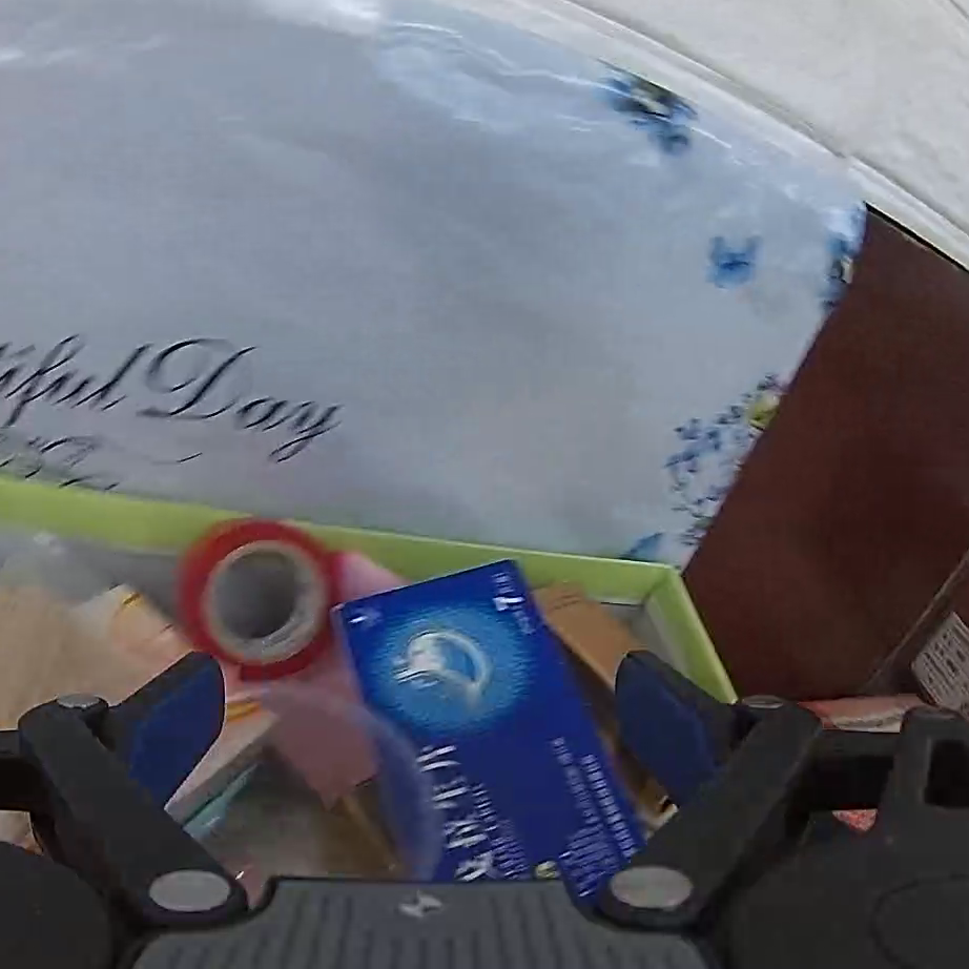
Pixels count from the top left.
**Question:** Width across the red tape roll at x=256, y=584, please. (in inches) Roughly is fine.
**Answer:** 2 inches.

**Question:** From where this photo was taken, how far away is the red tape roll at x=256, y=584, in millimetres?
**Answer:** 222 millimetres.

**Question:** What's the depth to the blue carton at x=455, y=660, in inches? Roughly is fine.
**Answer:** 8 inches.

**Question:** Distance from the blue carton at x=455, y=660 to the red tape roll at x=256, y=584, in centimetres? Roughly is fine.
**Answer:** 6 centimetres.

